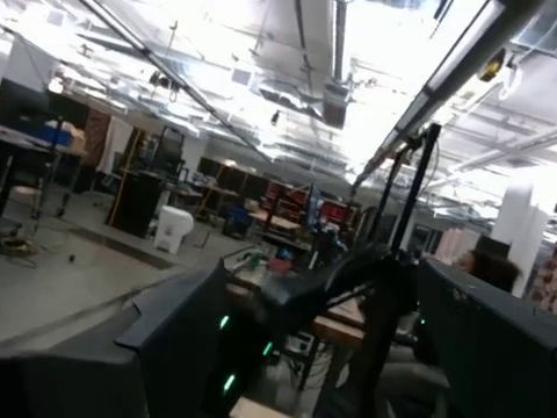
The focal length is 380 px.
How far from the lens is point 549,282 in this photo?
3228mm

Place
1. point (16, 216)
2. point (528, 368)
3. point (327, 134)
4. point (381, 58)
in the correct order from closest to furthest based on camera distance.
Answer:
1. point (528, 368)
2. point (381, 58)
3. point (16, 216)
4. point (327, 134)

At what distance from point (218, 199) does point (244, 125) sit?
1174 mm

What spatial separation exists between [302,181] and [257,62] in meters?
1.849

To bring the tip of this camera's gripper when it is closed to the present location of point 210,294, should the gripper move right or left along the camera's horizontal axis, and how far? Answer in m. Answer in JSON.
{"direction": "left", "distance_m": 0.030}

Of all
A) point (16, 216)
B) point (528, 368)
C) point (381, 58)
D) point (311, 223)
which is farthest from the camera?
point (16, 216)

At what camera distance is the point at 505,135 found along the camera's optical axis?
4.426m

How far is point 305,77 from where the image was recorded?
4.900 m

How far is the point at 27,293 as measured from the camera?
2948 millimetres

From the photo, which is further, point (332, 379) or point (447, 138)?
point (447, 138)

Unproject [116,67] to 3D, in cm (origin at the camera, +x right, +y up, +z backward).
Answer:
(-234.2, 204.5, -551.5)

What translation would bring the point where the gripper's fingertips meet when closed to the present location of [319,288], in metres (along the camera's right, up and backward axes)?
(0.044, -0.091, -0.413)

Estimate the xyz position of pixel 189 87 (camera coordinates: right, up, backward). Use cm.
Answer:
(-129.9, 178.2, -557.3)

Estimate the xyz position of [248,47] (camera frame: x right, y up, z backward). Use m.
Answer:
(-0.357, 1.979, -4.612)

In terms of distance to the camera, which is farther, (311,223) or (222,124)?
(222,124)

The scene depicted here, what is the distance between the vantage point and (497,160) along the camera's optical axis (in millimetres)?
4802

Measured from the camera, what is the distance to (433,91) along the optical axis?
8.203ft

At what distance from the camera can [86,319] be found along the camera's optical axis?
284.2 cm

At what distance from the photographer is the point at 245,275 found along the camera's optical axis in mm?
2012

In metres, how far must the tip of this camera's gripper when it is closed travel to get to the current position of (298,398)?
2.739

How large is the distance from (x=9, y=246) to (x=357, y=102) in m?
4.170

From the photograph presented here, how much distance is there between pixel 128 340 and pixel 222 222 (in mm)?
5820

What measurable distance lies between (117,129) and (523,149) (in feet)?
17.723

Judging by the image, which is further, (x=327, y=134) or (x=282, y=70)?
(x=327, y=134)

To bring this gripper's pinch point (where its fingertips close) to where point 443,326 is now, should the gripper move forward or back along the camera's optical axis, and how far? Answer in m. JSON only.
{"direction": "back", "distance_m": 0.020}

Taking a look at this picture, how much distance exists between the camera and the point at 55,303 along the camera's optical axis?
2924 mm

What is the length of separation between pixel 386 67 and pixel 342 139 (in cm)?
181.2
